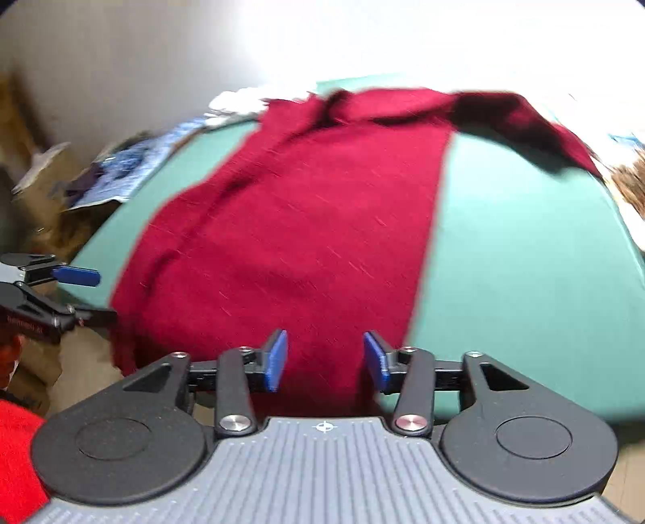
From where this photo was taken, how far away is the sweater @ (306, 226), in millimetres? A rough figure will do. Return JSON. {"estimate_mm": 276}
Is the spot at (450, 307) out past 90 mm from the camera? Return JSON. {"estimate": true}
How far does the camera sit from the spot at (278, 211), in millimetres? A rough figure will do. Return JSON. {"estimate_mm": 306}
